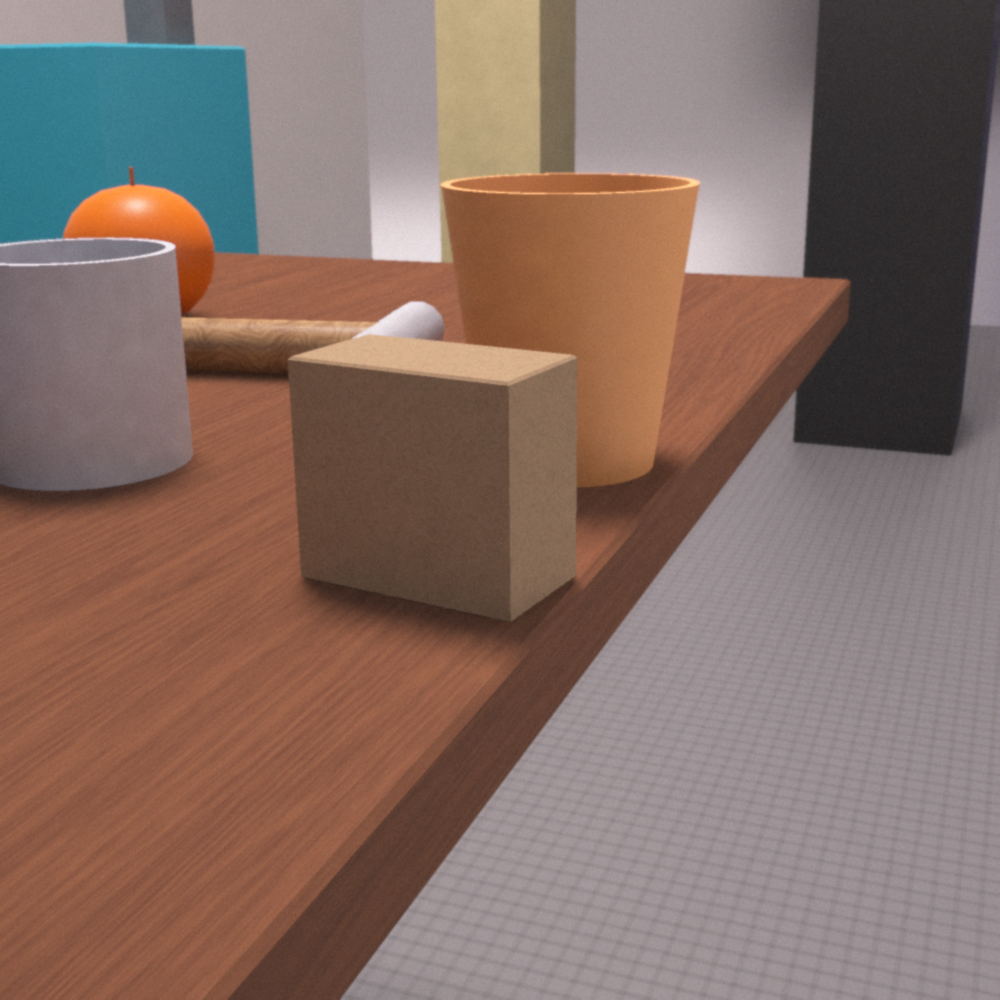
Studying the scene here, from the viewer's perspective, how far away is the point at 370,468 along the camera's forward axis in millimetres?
344

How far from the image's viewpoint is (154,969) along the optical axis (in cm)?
20.7

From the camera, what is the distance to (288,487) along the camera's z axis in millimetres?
449

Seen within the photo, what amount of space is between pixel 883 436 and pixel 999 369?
1.047m

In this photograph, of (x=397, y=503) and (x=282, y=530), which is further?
(x=282, y=530)

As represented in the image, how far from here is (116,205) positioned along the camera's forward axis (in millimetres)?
705

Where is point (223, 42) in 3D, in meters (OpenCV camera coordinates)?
(-1.063, -1.759, 5.065)

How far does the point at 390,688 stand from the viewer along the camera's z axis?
0.301 metres

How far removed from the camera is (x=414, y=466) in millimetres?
337

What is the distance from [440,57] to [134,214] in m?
2.160

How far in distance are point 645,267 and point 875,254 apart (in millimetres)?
2736

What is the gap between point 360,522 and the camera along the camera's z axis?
35.1 centimetres

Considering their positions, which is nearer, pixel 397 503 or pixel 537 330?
pixel 397 503

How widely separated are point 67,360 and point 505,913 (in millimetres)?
1107

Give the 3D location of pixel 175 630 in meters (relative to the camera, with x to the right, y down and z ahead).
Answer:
(-0.082, 0.033, 0.334)

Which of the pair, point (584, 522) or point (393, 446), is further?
point (584, 522)

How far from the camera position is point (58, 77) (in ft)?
5.226

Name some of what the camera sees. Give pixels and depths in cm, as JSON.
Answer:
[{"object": "box", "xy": [436, 471], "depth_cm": 33.4}]
